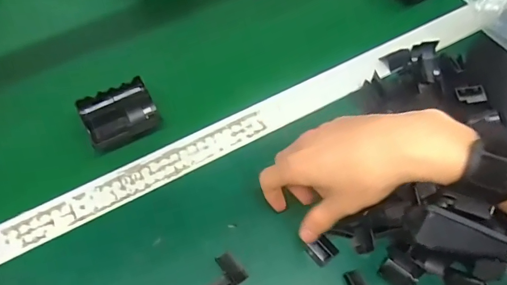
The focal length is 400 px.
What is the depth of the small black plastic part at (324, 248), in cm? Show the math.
Endpoints: (307, 243), (325, 265)
Actual size ≈ 2.6 cm
Apparent size = sqrt((325 - 307)^2 + (265 - 243)^2) = 28 px
Depth = focal length * actual size / apparent size = 400 * 2.6 / 28 = 37.1 cm
